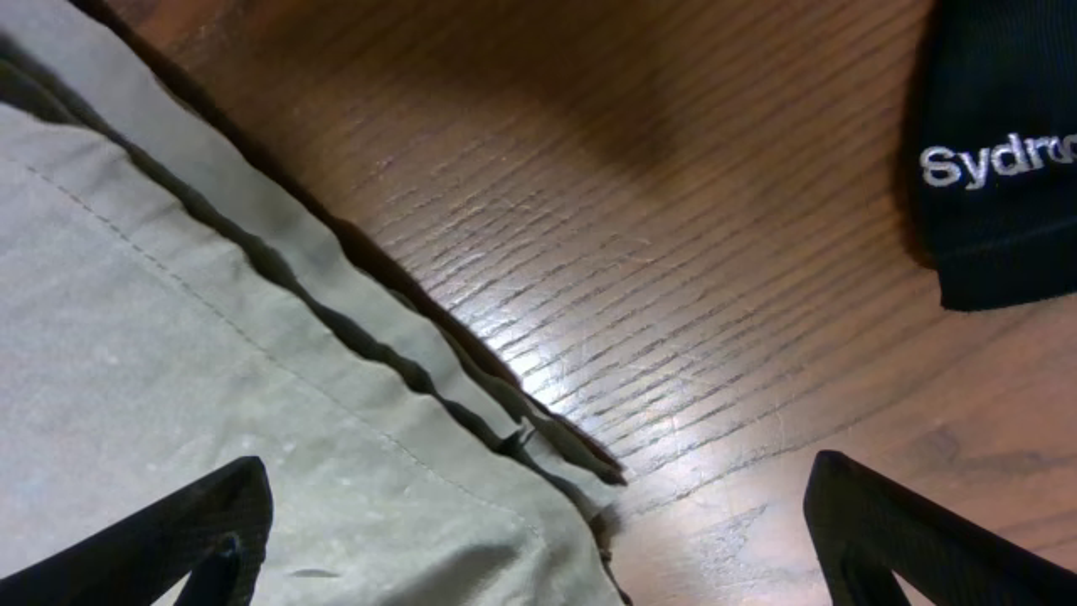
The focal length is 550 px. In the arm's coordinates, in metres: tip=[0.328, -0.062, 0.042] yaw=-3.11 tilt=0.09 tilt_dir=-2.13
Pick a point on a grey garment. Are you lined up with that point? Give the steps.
Grey garment: at (69, 51)
Going straight down, the gripper lands at: (523, 360)
Error right in the image ~ -0.096 m
Error up in the image ~ 0.076 m
Image right, in the arm's axes = (cos(yaw), sin(yaw)) = (cos(-3.11), sin(-3.11)) = (-1.000, -0.032)
Image up, in the arm's axes = (-sin(yaw), cos(yaw)) = (0.032, -1.000)
Move = error right * image right + error up * image up = -0.096 * (-1.000, -0.032) + 0.076 * (0.032, -1.000) = (0.098, -0.073) m
New position = tip + move = (0.328, -0.062) + (0.098, -0.073) = (0.426, -0.135) m
Distance to move = sqrt(0.098**2 + (-0.073)**2) = 0.122 m
Lined up (within 0.02 m)? 0.122 >= 0.02, so no
